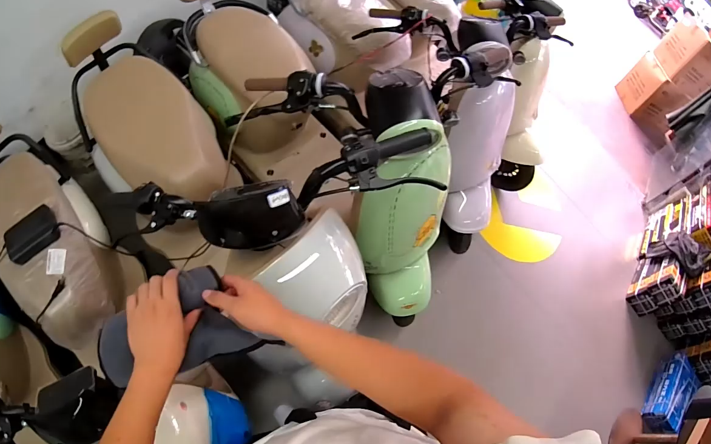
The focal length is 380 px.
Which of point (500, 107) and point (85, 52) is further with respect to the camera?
point (500, 107)

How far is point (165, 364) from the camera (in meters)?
0.419

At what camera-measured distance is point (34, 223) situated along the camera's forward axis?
2.431 ft

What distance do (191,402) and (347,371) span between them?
43.8 cm

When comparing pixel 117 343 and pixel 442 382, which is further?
pixel 117 343

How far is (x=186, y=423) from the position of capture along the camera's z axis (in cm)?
61.6

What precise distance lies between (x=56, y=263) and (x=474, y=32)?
1350mm

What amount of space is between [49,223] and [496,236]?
1940mm

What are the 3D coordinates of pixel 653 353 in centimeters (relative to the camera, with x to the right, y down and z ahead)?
(203.0, 84.9, 181.1)

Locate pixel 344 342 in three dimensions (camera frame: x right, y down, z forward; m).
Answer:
(-0.013, 0.147, 0.441)

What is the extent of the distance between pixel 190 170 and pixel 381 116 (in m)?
0.563

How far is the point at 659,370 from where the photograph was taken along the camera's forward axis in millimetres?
1745

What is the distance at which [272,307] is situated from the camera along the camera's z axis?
18.76 inches

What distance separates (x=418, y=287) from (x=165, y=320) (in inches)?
39.16

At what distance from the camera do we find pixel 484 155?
53.31 inches

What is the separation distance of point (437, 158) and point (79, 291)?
3.509ft

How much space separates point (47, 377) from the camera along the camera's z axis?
91.9cm

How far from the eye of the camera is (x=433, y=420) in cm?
37.3

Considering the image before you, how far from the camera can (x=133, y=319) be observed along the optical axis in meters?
0.449

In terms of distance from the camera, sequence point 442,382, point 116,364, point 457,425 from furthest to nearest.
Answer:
point 116,364
point 442,382
point 457,425

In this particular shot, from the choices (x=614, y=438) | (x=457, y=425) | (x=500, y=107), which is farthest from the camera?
(x=614, y=438)

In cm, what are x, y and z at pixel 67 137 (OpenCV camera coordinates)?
(-144.1, -44.8, 143.7)
